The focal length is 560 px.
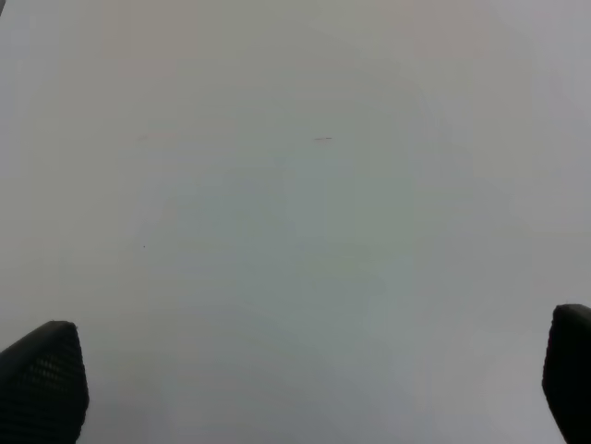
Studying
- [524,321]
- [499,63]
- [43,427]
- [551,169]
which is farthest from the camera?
[499,63]

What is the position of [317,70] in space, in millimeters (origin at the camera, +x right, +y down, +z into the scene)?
(16, -131, 488)

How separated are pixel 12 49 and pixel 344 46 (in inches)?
11.48

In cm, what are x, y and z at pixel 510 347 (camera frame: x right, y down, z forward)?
(13.5, 7.9, 36.1)

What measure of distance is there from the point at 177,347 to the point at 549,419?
232 mm

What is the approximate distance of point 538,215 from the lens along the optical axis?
1.346 feet

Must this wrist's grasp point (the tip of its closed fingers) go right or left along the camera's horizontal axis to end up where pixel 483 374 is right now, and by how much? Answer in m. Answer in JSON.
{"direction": "right", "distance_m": 0.111}

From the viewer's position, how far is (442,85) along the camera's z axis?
477 mm

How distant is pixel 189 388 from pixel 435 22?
0.381 m

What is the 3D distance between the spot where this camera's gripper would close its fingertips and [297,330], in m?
0.252

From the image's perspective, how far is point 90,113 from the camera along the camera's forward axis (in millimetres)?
463

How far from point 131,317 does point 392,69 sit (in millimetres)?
295

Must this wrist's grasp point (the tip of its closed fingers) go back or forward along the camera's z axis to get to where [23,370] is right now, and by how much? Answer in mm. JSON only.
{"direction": "back", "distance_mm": 24}

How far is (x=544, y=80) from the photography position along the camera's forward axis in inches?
18.86

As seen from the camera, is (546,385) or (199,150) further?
(199,150)

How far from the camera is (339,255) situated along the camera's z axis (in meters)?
0.396

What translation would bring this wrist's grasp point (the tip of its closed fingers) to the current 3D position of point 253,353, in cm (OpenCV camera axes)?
(-3.2, 5.6, 24.1)

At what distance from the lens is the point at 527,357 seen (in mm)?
357

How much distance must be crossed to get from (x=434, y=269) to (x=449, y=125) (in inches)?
5.18

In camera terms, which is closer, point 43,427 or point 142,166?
point 43,427

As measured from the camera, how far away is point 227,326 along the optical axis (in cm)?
37.1

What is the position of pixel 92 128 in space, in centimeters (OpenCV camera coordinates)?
(-16.5, -7.6, 45.6)

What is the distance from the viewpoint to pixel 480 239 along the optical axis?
0.401m

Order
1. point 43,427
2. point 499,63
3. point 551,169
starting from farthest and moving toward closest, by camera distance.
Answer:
1. point 499,63
2. point 551,169
3. point 43,427

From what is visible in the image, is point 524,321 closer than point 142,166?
Yes

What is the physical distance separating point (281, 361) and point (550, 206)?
226 mm

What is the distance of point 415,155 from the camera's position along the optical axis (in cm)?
44.0
